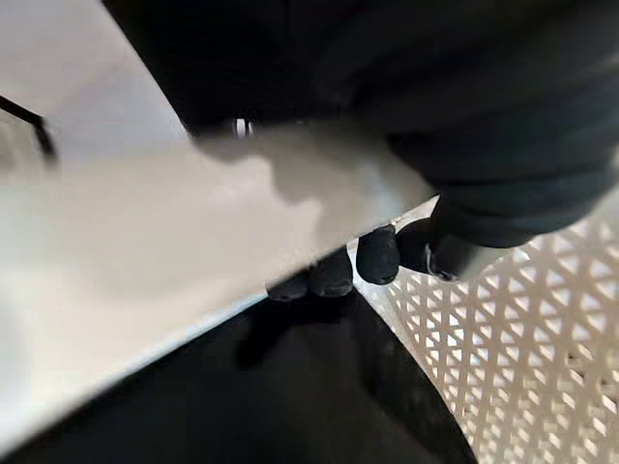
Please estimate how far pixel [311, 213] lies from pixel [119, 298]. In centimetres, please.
4.3

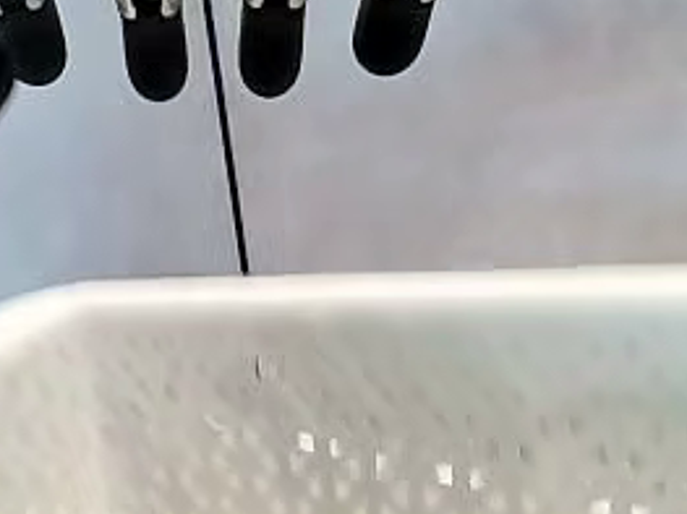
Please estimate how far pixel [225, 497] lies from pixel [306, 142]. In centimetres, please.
26.6

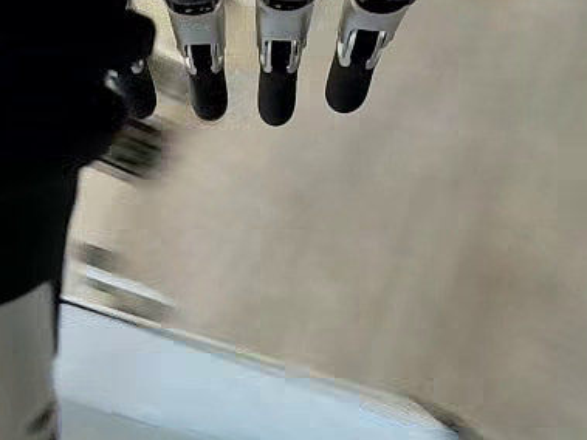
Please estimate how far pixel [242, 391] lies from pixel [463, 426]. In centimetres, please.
46.9

